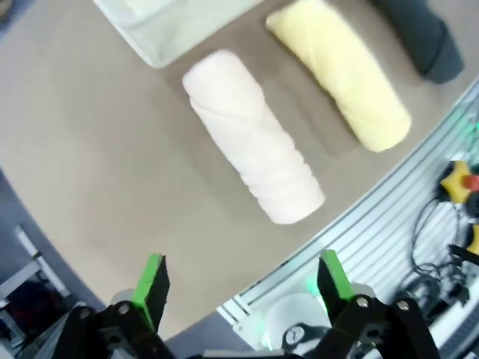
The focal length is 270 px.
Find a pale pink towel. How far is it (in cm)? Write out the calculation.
Location: (251, 134)
Opposite edges: (202, 59), (303, 218)
Apparent span = √((303 − 202)² + (218 − 59)²) = 188 px
Actual span ≈ 21.3 cm
Depth = focal length × actual span / apparent span = 270 × 21.3 / 188 = 30.6 cm
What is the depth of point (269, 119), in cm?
29.5
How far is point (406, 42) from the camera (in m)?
0.33
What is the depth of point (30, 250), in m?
1.07
